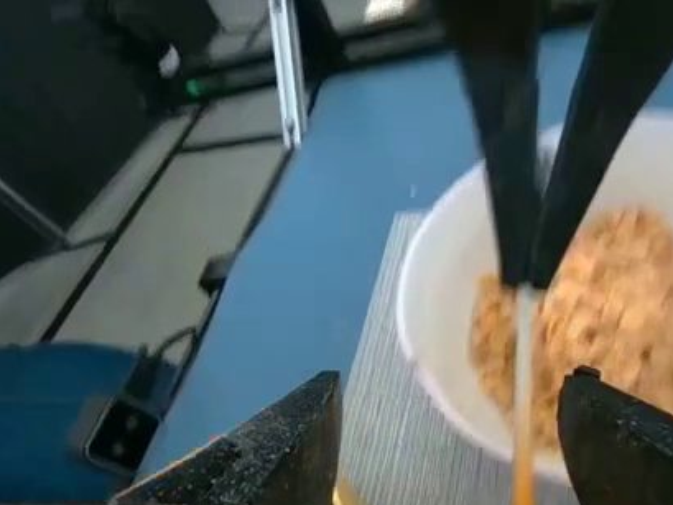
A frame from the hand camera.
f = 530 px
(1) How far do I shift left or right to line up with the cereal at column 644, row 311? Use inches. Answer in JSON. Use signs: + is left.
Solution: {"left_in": -3.8}
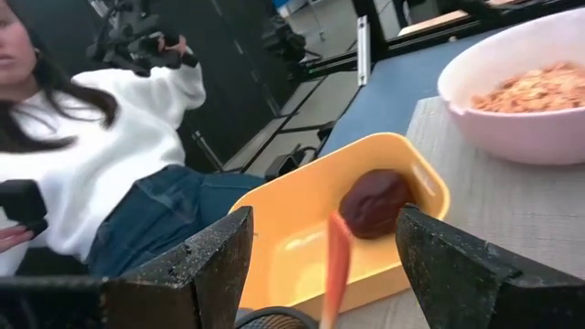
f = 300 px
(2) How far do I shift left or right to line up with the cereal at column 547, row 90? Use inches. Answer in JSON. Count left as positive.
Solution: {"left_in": -8.5}
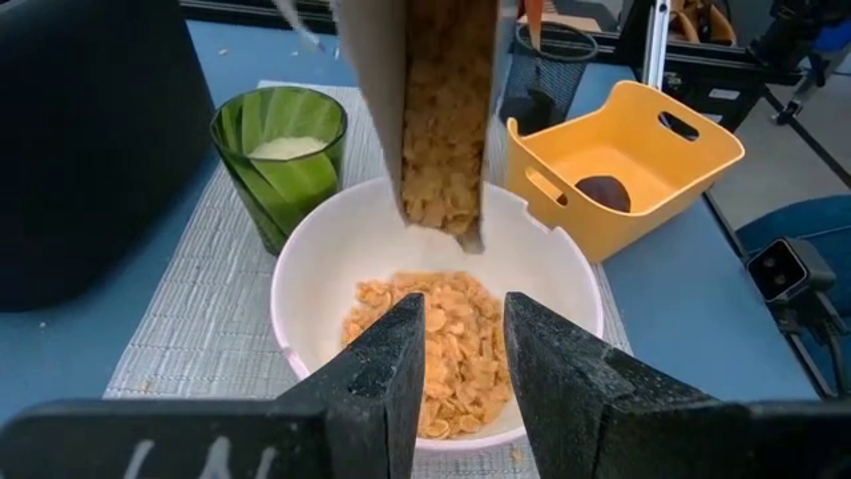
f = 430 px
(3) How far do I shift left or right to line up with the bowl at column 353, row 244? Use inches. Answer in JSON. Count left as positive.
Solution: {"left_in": 2.5}
